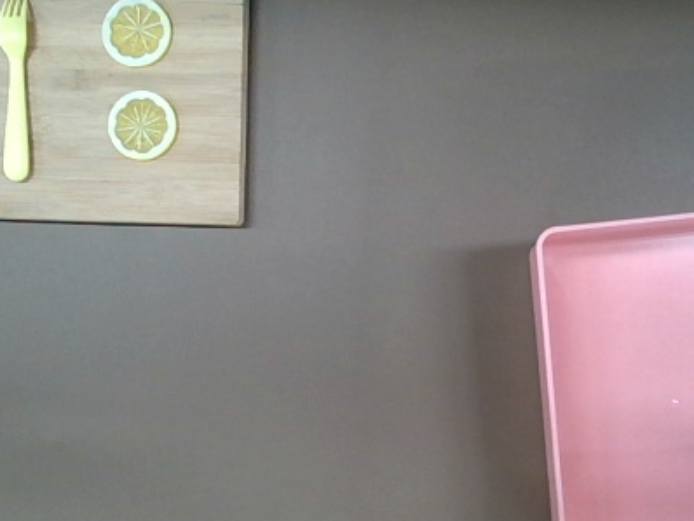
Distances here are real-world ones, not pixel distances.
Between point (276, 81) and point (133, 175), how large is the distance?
14.8 cm

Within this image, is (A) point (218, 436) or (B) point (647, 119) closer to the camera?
(B) point (647, 119)

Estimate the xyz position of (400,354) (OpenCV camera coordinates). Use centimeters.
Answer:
(4.7, 8.2, 58.3)

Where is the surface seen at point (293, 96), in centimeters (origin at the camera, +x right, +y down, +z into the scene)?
(-4.5, -14.0, 59.6)

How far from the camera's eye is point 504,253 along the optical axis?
573 mm

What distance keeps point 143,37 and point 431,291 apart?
0.33 metres

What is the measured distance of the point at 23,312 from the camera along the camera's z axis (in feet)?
2.05

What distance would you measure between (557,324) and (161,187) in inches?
14.20

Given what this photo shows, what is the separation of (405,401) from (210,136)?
0.28m

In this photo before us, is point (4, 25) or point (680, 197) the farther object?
point (4, 25)

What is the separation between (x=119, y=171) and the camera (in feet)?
1.98

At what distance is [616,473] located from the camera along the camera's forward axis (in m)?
0.56

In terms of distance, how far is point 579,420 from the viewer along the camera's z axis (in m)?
0.56

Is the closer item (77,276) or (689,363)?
(689,363)

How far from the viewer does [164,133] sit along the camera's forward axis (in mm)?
598

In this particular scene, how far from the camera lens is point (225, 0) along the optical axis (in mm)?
593

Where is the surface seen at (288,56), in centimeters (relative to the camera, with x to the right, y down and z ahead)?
(-4.9, -17.4, 59.7)

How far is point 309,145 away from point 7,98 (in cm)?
26.7

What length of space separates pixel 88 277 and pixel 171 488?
0.20 m

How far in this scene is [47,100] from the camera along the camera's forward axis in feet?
2.01

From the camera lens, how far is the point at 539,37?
572mm
